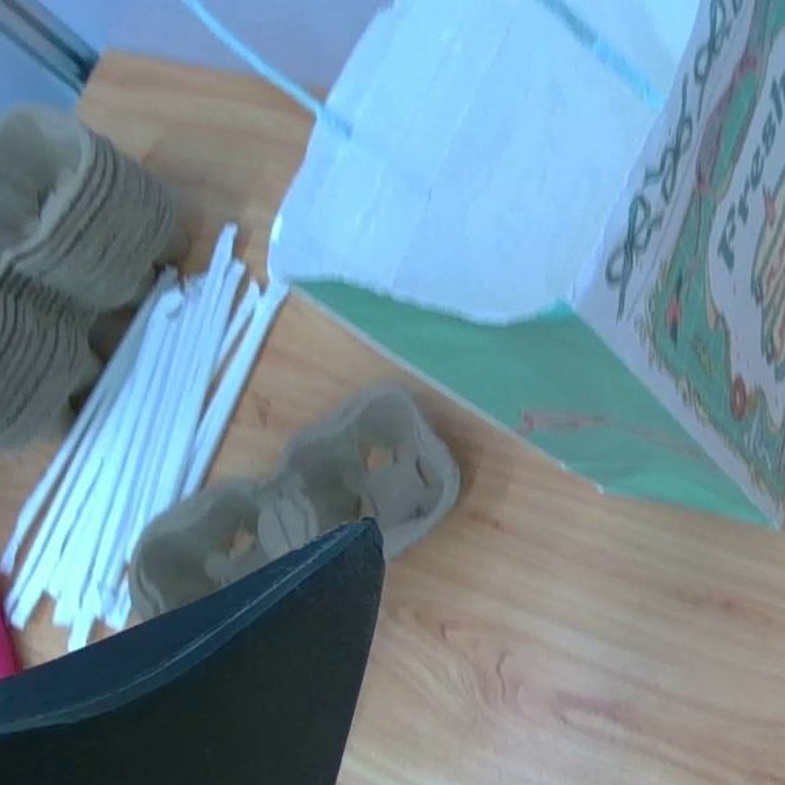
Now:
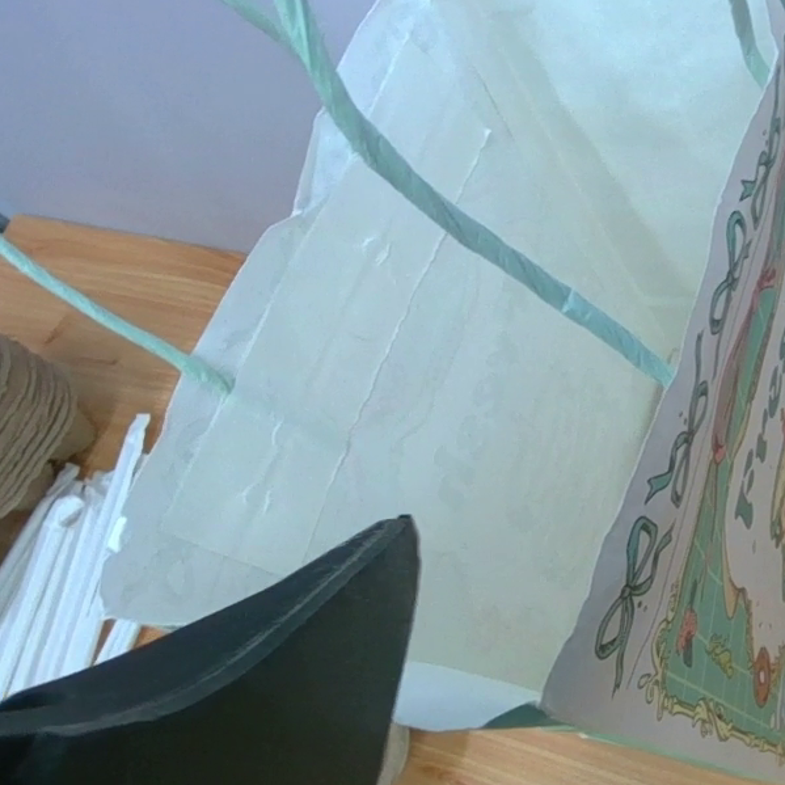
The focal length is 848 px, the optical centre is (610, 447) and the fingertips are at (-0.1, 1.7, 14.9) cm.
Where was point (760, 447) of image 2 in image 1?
[743, 208]
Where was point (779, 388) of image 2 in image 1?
[761, 167]
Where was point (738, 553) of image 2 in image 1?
[719, 285]
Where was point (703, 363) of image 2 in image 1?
[688, 101]
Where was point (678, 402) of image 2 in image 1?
[667, 121]
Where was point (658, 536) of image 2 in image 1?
[651, 216]
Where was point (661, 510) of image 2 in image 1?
[653, 198]
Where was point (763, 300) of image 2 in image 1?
[745, 81]
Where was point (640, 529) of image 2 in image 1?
[638, 204]
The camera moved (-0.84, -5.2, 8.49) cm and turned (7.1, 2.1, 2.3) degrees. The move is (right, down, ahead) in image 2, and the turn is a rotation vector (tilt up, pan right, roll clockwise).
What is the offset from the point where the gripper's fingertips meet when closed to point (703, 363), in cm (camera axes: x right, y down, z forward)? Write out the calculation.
In image 1: (688, 101)
Lens distortion: small
Without the rotation = (688, 101) rotated by (-7.1, -2.1, -2.3) degrees = (643, 217)
Shift in y = 217 − 363 = -146 px
Pixels from centre = 217 − 447 = -230 px
Depth = (focal length × move down − pixels from centre × move ahead) / shift = (848 × (-5.2) − (-230) × 8.49) / (-146) = (-4409.6 − (-1952.7)) / (-146) = -2456.9 / (-146) = 16.8 cm
Right of the camera = (x − centre x) × depth / focal length = (703 − 610) × 16.8 / 848 = 1.8 cm
Down from the camera = (y − centre y) × depth / focal length = (363 − 447) × 16.8 / 848 = -1.7 cm
Offset = (right, down, depth) − fingertips = (1.8, -1.7, 16.8) − (-0.1, 1.7, 14.9) = (1.9, -3.4, 1.9) cm
Between the fingers? no
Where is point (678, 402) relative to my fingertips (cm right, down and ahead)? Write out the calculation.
In image 1: (667, 121)
Lens distortion: small
Without the rotation = (667, 121) rotated by (-7.1, -2.1, -2.3) degrees = (624, 236)
Shift in y = 236 − 402 = -166 px
Pixels from centre = 236 − 447 = -211 px
Depth = (focal length × move down − pixels from centre × move ahead) / shift = (848 × (-5.2) − (-211) × 8.49) / (-166) = (-4409.6 − (-1791.39)) / (-166) = -2618.21 / (-166) = 15.8 cm
Right of the camera = (x − centre x) × depth / focal length = (678 − 610) × 15.8 / 848 = 1.3 cm
Down from the camera = (y − centre y) × depth / focal length = (402 − 447) × 15.8 / 848 = -0.8 cm
Offset = (right, down, depth) − fingertips = (1.3, -0.8, 15.8) − (-0.1, 1.7, 14.9) = (1.4, -2.5, 0.9) cm
Between the fingers? no
